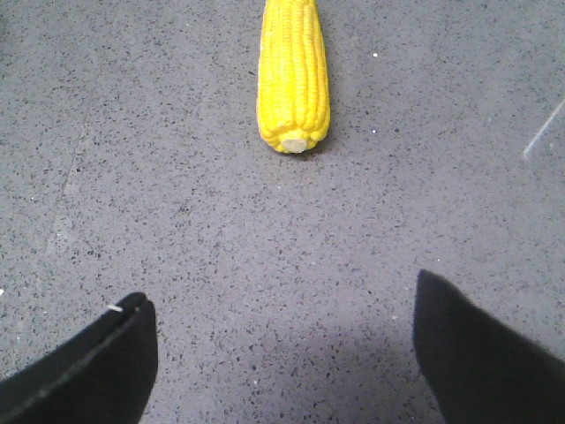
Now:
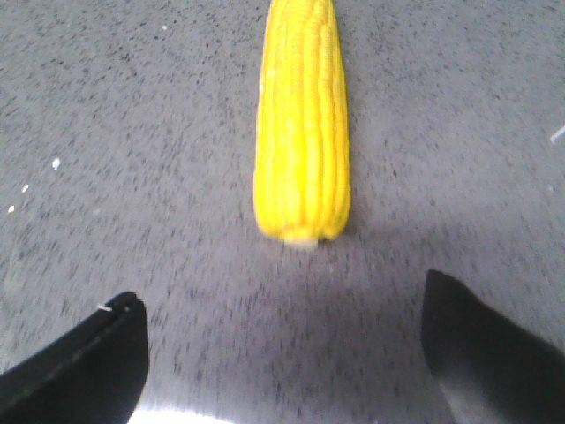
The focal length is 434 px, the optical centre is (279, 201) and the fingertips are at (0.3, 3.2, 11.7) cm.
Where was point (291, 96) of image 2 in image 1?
[283, 44]
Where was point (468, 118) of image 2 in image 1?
[422, 76]
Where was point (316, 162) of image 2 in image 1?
[303, 83]
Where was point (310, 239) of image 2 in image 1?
[301, 141]
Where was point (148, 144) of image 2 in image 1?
[175, 97]
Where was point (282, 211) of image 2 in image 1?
[278, 114]
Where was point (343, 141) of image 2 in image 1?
[323, 75]
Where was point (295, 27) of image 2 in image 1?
[285, 5]
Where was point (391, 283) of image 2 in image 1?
[367, 184]
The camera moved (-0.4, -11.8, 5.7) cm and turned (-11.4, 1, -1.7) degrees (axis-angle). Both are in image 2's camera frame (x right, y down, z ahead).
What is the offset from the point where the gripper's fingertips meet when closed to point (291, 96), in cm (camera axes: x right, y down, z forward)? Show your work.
In image 1: (283, 44)
Lens distortion: small
Corrected for the turn = (283, 44) rotated by (11.4, -1, 1.7) degrees = (282, -63)
Disparity in y = -63 - 96 = -159 px
Pixels from centre = -63 - 201 = -264 px
Depth = (focal length × move down - pixels from centre × move ahead) / disparity = (434 × (-11.8) - (-264) × 5.7) / (-159) = (-5121.2 - (-1504.8)) / (-159) = -3616.4 / (-159) = 22.7 cm
Right of the camera = (x - centre x) × depth / focal length = (291 - 279) × 22.7 / 434 = 0.6 cm
Down from the camera = (y - centre y) × depth / focal length = (96 - 201) × 22.7 / 434 = -5.5 cm
Offset = (right, down, depth) - fingertips = (0.6, -5.5, 22.7) - (0.3, 3.2, 11.7) = (0.3, -8.7, 11.0) cm
Would the fingertips close on that exact spot? no
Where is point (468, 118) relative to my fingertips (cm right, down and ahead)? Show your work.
In image 1: (422, 76)
Lens distortion: small
Corrected for the turn = (422, 76) rotated by (11.4, -1, 1.7) degrees = (430, -19)
Disparity in y = -19 - 118 = -137 px
Pixels from centre = -19 - 201 = -220 px
Depth = (focal length × move down - pixels from centre × move ahead) / disparity = (434 × (-11.8) - (-220) × 5.7) / (-137) = (-5121.2 - (-1254)) / (-137) = -3867.2 / (-137) = 28.2 cm
Right of the camera ≈ 12.1 cm
Down from the camera ≈ -5.3 cm
Offset = (right, down, depth) - fingertips = (12.1, -5.3, 28.2) - (0.3, 3.2, 11.7) = (11.8, -8.5, 16.5) cm
Would the fingertips close on that exact spot? no
